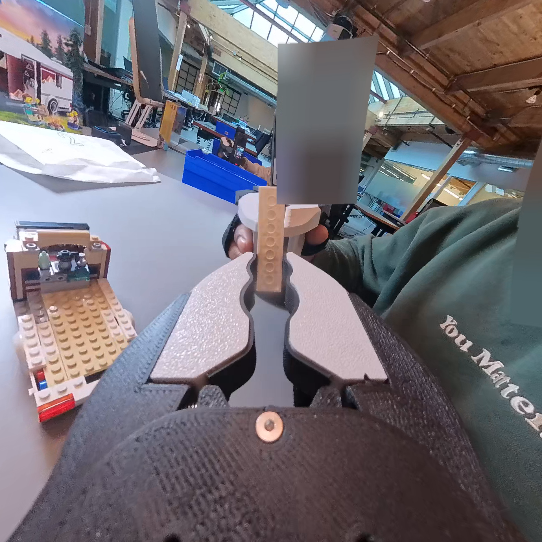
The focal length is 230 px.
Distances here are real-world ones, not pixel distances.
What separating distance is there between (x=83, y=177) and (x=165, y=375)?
482 millimetres

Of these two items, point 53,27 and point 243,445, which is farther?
point 53,27

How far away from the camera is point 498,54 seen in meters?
3.445

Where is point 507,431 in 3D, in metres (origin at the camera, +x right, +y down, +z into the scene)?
(0.200, 0.136, 0.193)

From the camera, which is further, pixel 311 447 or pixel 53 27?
pixel 53 27

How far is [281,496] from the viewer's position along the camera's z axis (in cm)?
4.1

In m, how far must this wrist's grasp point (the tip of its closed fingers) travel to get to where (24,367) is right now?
0.179

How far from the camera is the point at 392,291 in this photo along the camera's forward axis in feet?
1.214

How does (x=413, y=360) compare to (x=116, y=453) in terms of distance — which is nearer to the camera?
(x=116, y=453)

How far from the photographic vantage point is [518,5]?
96.67 inches

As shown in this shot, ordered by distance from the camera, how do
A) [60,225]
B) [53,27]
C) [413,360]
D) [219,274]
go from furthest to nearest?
[53,27]
[60,225]
[219,274]
[413,360]

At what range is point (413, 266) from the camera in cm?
35.5

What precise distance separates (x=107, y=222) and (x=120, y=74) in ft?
12.579

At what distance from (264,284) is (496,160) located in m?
7.002

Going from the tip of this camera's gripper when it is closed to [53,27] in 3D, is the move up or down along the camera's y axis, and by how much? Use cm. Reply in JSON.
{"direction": "up", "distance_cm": 43.6}

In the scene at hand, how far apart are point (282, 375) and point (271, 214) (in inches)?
7.70

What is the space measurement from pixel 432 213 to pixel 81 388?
0.500 m

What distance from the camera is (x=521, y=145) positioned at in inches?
182.46

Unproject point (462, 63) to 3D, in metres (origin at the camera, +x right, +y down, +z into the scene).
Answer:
(3.299, -3.567, 3.917)

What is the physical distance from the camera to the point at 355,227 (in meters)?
4.454

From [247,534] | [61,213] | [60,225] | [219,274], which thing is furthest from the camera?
[61,213]

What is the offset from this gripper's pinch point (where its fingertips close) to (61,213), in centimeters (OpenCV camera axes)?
(-29.1, -7.1, 17.3)

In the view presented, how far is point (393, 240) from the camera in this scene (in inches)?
16.67

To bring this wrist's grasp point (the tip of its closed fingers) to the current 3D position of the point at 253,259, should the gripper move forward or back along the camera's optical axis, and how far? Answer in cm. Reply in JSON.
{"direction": "back", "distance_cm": 2.5}

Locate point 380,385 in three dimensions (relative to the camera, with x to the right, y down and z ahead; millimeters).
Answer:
(30, 31, 62)

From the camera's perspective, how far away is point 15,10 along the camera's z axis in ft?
1.206
